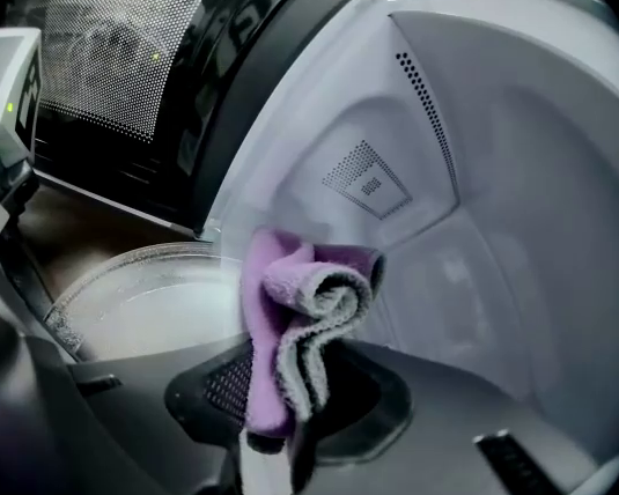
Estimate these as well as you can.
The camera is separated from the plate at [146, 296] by 0.08 m.
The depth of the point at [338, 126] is 0.11 m.
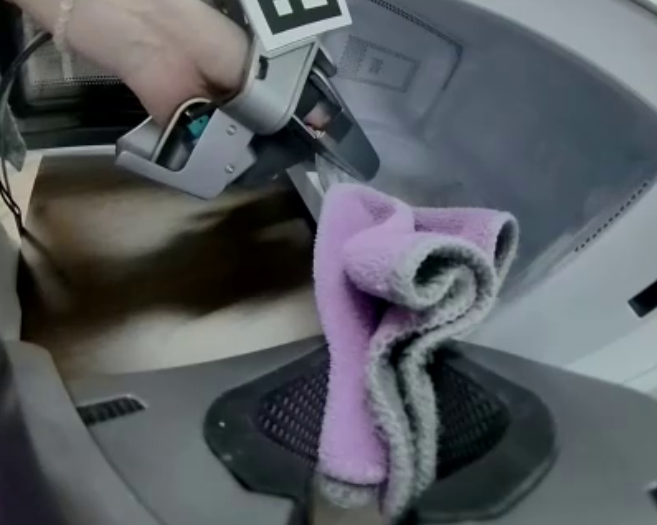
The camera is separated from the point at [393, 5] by 0.18 m.
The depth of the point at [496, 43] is 0.18 m.
